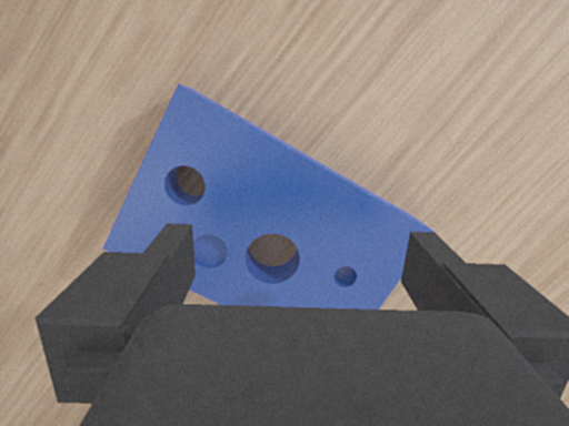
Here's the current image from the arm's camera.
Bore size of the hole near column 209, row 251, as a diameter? 1.9 cm
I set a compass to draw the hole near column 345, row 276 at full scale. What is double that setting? 1.3 cm
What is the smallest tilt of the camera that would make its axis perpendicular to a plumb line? 74 deg
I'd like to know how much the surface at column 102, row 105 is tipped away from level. 0 deg
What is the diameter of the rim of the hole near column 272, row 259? 2.9 cm
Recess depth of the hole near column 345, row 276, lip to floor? 0.7 cm
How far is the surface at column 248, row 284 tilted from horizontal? 0 deg
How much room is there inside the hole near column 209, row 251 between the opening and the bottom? 0.3 cm
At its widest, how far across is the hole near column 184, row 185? 2.0 cm
